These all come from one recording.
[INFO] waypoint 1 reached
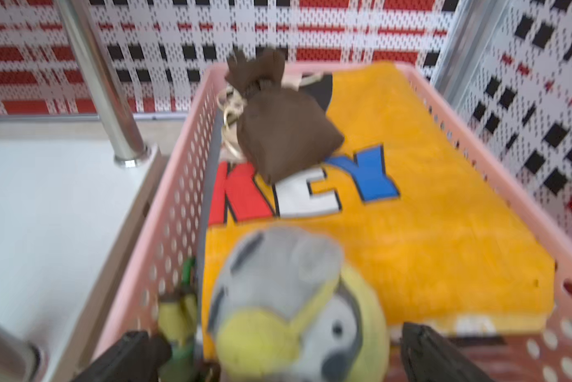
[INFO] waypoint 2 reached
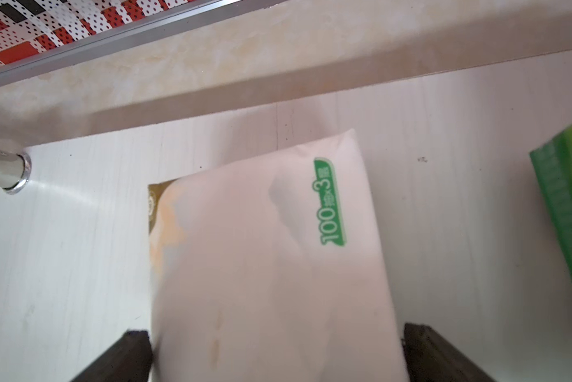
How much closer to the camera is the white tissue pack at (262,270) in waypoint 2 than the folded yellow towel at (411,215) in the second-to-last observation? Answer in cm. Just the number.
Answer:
10
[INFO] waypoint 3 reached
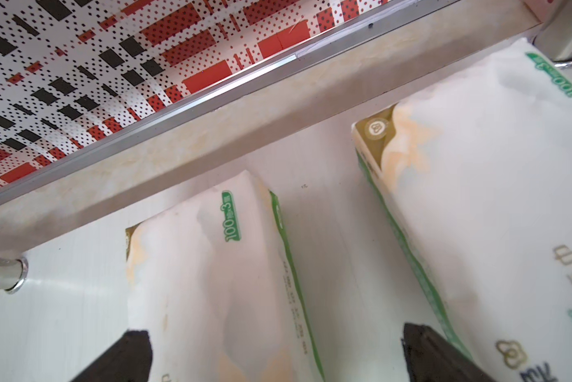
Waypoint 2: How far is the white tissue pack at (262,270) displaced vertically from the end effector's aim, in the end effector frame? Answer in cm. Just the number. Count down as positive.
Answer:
-3
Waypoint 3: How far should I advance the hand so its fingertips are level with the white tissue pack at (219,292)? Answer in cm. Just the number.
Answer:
3
